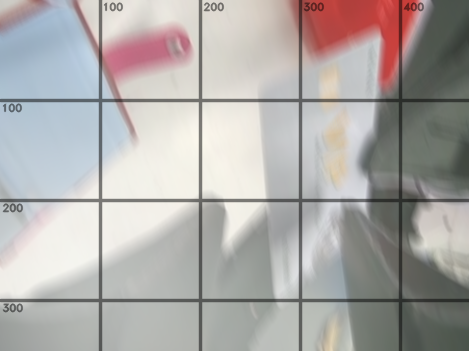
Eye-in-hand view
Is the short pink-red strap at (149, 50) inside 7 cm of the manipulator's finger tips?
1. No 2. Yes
1

